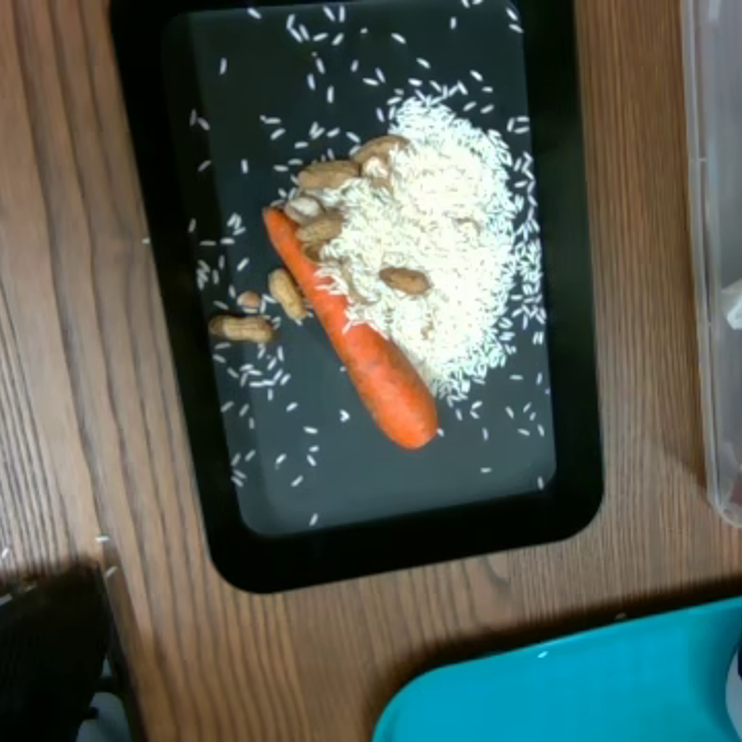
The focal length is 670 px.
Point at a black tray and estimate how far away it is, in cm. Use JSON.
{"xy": [499, 487], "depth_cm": 35.5}
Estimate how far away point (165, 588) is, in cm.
33.4
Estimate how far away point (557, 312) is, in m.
0.341
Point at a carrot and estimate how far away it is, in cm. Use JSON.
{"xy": [394, 394], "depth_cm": 31.2}
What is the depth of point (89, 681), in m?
0.091
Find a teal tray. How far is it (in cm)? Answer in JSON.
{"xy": [623, 681], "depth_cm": 39.0}
